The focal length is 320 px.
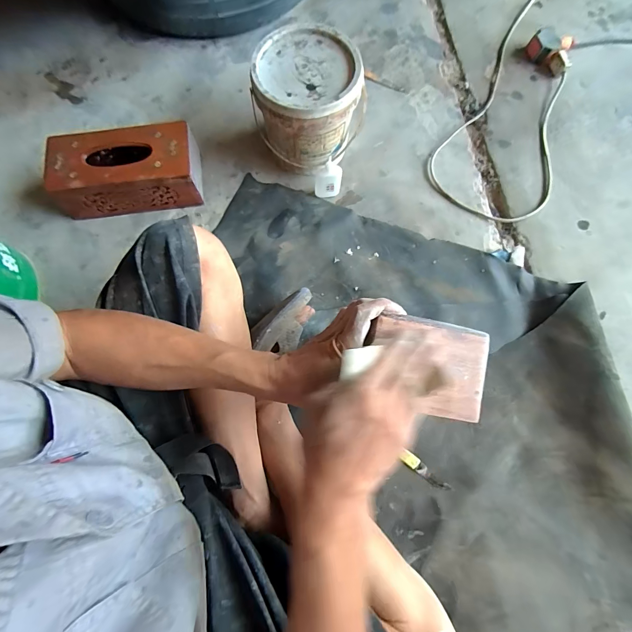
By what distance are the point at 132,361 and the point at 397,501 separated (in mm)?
453

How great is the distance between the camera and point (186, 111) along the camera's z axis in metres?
0.736

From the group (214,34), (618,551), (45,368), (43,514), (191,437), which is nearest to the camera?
(43,514)

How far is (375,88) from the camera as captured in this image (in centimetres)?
75.8

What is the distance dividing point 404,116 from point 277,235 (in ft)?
1.340

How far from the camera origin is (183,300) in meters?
0.380

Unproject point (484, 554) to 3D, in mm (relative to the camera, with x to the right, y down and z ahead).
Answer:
(258, 364, 496)

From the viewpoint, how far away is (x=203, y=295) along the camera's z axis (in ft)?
1.337

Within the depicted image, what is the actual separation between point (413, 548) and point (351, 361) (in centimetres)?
40.4

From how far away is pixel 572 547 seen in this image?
1.640ft

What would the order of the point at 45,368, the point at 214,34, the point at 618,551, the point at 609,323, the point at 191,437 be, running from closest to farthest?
the point at 45,368
the point at 191,437
the point at 618,551
the point at 609,323
the point at 214,34

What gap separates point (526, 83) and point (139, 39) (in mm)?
936

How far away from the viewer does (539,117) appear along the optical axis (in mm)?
739

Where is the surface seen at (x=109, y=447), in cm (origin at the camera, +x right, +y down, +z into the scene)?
(-18.1, 11.5, 28.4)

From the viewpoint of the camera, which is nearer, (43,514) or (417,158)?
(43,514)

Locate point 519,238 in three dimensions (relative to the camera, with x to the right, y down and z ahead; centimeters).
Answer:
(42.4, -16.1, 67.7)

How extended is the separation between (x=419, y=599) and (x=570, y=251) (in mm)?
674

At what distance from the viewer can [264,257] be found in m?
0.626

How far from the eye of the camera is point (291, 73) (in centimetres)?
56.0

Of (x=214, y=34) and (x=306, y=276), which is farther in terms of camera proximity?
(x=214, y=34)

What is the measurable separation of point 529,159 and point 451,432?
612 millimetres

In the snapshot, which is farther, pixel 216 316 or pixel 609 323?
pixel 609 323

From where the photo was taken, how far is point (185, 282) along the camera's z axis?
380mm
